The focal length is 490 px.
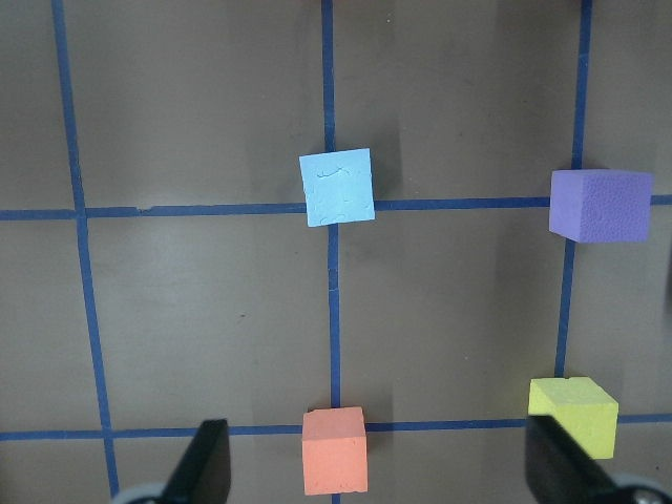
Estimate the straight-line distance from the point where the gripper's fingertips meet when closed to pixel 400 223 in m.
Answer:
0.33

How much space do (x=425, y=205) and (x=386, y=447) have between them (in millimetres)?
264

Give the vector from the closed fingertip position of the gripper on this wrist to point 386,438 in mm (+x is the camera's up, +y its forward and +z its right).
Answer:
(-142, 364, 40)

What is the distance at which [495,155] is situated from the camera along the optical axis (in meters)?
0.47

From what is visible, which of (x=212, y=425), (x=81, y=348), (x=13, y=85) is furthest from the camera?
(x=81, y=348)

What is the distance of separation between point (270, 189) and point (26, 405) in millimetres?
346

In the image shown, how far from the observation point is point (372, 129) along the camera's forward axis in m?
0.46

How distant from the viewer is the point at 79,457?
524mm

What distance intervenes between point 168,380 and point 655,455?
535mm

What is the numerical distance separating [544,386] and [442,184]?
0.759ft

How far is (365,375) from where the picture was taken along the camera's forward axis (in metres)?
0.51

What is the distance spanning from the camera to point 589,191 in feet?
1.35

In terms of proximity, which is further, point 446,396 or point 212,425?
point 446,396

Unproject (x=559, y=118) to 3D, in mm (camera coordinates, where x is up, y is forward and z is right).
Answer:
(126, 460, 208)

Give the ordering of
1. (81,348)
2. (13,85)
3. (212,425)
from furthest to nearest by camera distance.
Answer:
(81,348)
(13,85)
(212,425)

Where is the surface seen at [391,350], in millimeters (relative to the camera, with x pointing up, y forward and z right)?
(-101, 505, 55)

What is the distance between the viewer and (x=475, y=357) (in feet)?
1.67

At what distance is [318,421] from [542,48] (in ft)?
1.36

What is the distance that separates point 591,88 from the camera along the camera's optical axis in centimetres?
45.5

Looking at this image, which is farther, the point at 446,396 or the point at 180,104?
the point at 446,396

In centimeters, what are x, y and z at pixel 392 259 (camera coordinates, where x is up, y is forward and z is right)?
(-0.8, 48.6, 5.4)

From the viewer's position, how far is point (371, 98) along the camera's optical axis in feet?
1.49

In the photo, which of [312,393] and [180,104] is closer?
[180,104]

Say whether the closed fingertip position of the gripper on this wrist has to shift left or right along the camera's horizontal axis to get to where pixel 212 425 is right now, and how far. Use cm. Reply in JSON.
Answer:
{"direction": "left", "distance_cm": 4.8}

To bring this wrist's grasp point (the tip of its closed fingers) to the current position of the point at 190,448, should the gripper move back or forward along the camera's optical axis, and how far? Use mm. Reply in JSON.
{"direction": "back", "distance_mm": 33}

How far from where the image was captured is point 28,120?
0.45m

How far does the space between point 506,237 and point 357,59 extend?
223mm
